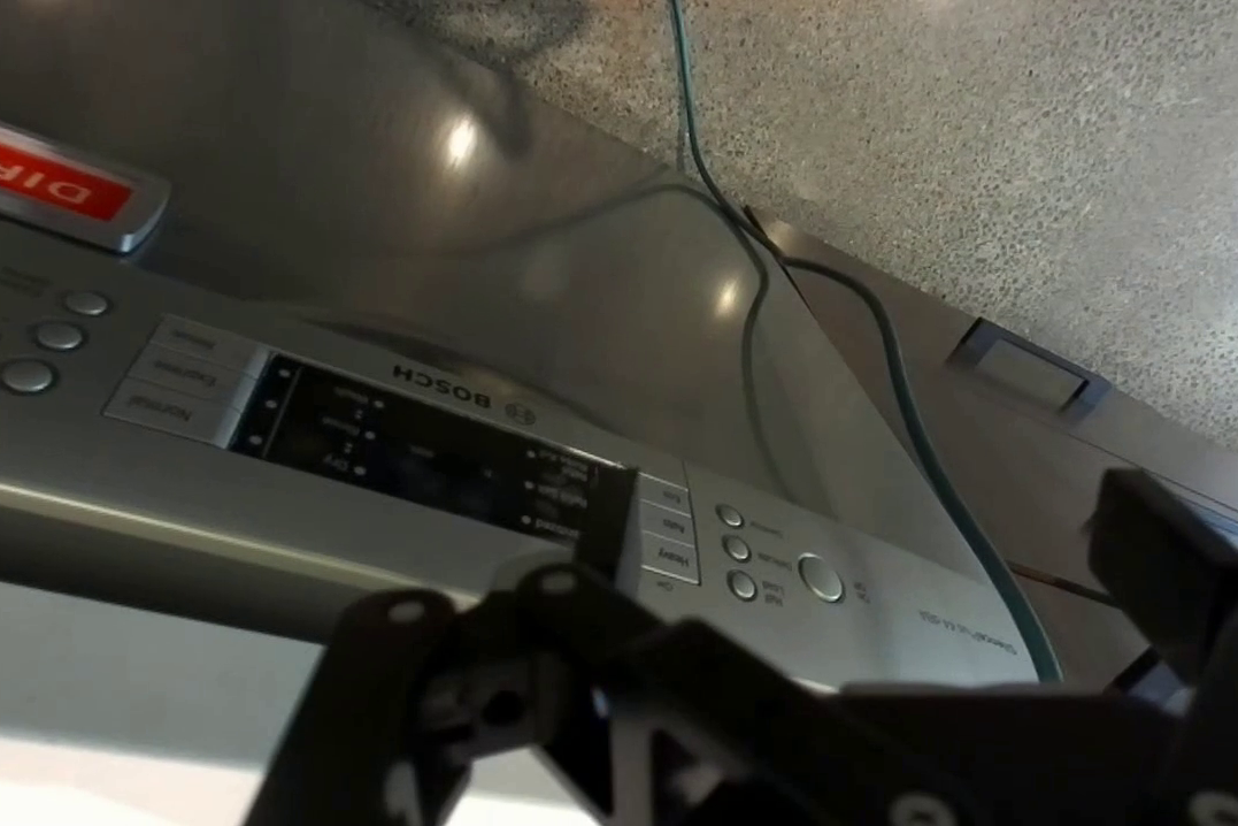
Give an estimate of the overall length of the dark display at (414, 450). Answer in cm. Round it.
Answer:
It comes to about 11cm.
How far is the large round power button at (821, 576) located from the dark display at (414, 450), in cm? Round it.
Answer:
Looks like 16cm.
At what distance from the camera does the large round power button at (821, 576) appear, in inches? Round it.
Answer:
13in, roughly.
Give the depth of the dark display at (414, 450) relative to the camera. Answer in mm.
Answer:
Roughly 264mm.
